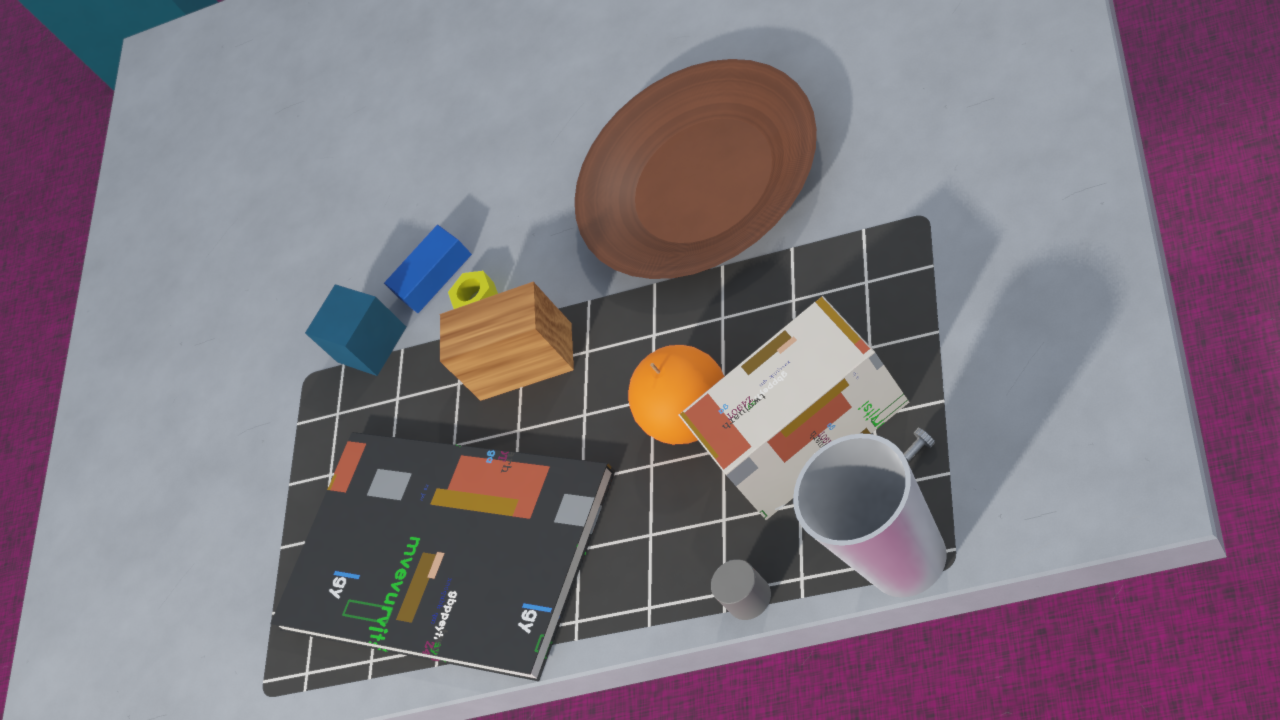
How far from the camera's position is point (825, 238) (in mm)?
1364

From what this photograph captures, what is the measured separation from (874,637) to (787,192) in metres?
0.716

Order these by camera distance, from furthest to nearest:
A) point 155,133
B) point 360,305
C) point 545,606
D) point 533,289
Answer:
1. point 155,133
2. point 360,305
3. point 533,289
4. point 545,606

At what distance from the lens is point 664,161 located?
146.4cm

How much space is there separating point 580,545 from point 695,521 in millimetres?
83

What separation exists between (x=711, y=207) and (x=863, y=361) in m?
0.250

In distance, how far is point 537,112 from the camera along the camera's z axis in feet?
5.116

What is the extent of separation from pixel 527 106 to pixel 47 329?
1448mm

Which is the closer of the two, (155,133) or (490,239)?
(490,239)

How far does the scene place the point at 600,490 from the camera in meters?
1.331

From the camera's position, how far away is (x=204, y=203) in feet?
5.536

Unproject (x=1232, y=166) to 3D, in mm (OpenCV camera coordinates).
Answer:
(624, -204, 2053)

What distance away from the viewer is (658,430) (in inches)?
50.84

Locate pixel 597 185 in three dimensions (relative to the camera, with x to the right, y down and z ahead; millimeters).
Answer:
(-32, -131, 1466)

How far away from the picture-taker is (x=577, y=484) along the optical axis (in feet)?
4.375

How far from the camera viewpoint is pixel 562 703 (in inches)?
82.04

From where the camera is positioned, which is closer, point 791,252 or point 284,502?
point 791,252
